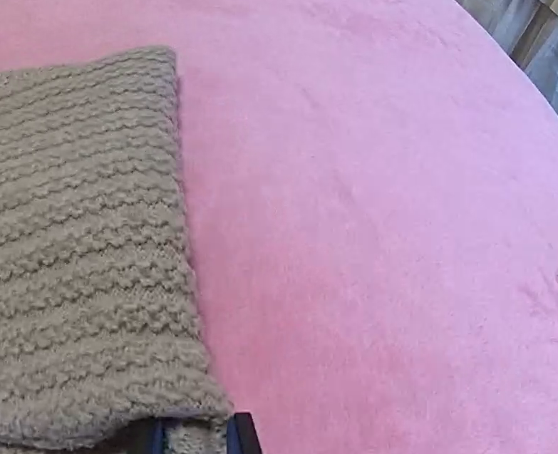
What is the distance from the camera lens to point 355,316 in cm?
15.6

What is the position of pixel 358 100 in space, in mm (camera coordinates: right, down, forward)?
(45, -71, 233)

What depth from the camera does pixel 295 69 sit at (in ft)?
0.79

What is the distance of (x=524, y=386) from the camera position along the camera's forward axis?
0.15 m

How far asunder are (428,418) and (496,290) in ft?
0.23

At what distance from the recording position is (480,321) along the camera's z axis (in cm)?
16.7

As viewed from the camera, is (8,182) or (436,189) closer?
(8,182)

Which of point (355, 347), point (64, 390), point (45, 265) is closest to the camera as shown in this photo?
point (64, 390)

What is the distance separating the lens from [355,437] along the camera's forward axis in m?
0.13

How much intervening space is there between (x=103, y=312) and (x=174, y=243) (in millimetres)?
32

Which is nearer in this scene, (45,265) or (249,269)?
(45,265)

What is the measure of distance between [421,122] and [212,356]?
0.17 metres

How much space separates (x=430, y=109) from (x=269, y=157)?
11.5 centimetres

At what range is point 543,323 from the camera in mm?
175

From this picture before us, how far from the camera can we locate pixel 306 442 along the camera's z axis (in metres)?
0.13

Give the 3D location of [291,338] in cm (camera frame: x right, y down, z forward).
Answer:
(0.5, 3.8, 14.7)

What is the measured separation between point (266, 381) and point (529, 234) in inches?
6.40

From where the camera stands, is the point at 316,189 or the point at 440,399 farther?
the point at 316,189

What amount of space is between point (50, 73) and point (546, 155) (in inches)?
11.94

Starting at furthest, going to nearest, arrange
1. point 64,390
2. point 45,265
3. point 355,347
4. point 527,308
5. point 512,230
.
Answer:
point 512,230 > point 527,308 > point 355,347 > point 45,265 > point 64,390

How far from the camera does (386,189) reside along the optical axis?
0.20 m

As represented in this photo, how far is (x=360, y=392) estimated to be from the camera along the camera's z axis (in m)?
0.14

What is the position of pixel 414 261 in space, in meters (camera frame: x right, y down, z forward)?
(0.057, 0.012, 0.176)
